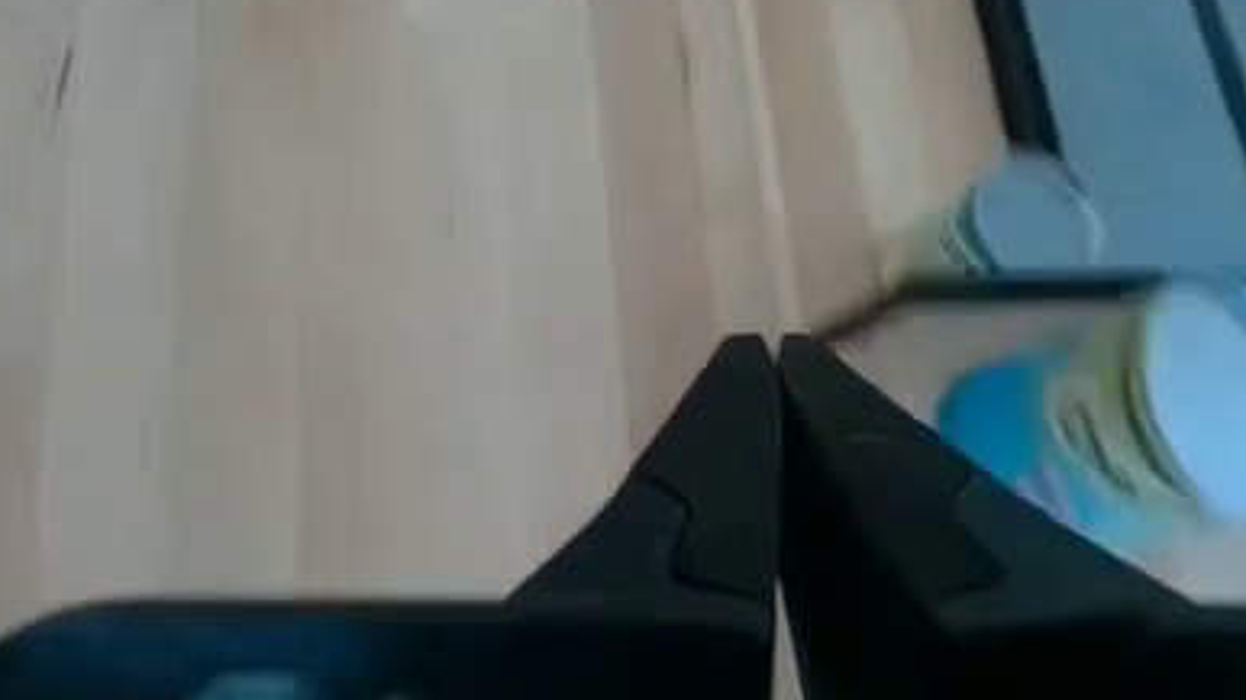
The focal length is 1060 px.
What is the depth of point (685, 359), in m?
0.49
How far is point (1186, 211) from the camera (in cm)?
172.7
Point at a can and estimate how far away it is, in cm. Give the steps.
Pixel: (1166, 424)
Edge pixels: (1135, 303), (1163, 530)
Apparent size = sqrt((1163 - 1135)^2 + (530 - 303)^2) = 229 px
Real size ≈ 5.9 cm
Distance from the camera = focal length * real size / apparent size = 1060 * 5.9 / 229 = 27.3 cm
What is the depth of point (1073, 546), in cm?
6.5
